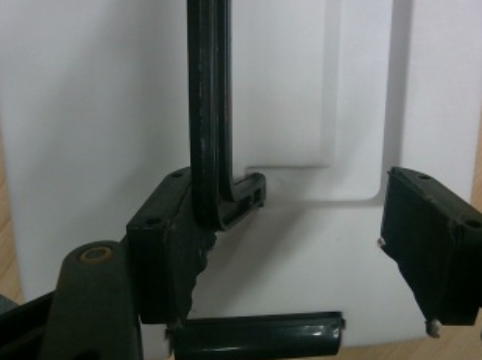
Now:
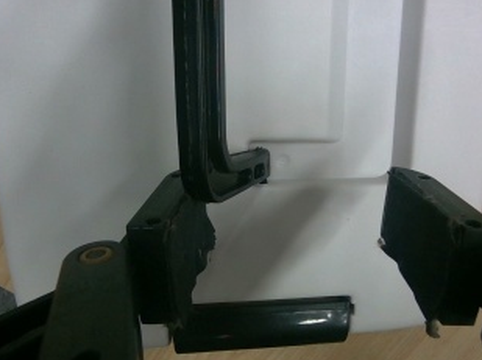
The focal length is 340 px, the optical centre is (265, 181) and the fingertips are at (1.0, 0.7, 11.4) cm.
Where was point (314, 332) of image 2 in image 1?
[308, 345]
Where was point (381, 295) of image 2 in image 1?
[372, 307]
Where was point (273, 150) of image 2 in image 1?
[269, 175]
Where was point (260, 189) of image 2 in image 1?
[258, 211]
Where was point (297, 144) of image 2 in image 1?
[291, 169]
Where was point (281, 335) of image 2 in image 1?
[276, 348]
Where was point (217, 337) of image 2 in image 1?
[214, 350]
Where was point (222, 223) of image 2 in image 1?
[223, 243]
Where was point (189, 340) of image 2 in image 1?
[188, 353]
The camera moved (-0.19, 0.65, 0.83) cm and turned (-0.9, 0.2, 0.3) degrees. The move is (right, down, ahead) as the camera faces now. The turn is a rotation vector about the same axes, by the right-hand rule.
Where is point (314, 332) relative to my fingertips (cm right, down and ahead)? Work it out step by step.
In image 1: (308, 345)
Lens distortion: small
Corrected for the turn = (308, 345) rotated by (0.9, -0.2, -0.3) degrees = (307, 338)
Shift in x = 307 − 314 = -7 px, too small to triangulate
Estimated depth ≈ 13.1 cm
Right of the camera = (x − centre x) × depth / focal length = (314 − 265) × 13.1 / 340 = 1.9 cm
Down from the camera = (y − centre y) × depth / focal length = (332 − 181) × 13.1 / 340 = 5.8 cm
Offset = (right, down, depth) − fingertips = (1.9, 5.8, 13.1) − (1.0, 0.7, 11.4) = (0.9, 5.1, 1.7) cm
Is that point where the fingertips would close? no
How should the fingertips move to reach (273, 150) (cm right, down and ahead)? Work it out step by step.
In image 1: (269, 175)
Lens distortion: small
Corrected for the turn = (269, 175) rotated by (0.9, -0.2, -0.3) degrees = (268, 170)
Shift in y = 170 − 150 = 20 px
Pixels from centre = 170 − 181 = -11 px
Depth = (focal length × move down − pixels from centre × move ahead) / shift = (340 × 0.65 − (-11) × 0.83) / 20 = (221 − (-9.13)) / 20 = 230.13 / 20 = 11.5 cm
Right of the camera = (x − centre x) × depth / focal length = (273 − 265) × 11.5 / 340 = 0.3 cm
Down from the camera = (y − centre y) × depth / focal length = (150 − 181) × 11.5 / 340 = -1.0 cm
Offset = (right, down, depth) − fingertips = (0.3, -1.0, 11.5) − (1.0, 0.7, 11.4) = (-0.7, -1.7, 0.1) cm
Is that point where the fingertips would close? maybe
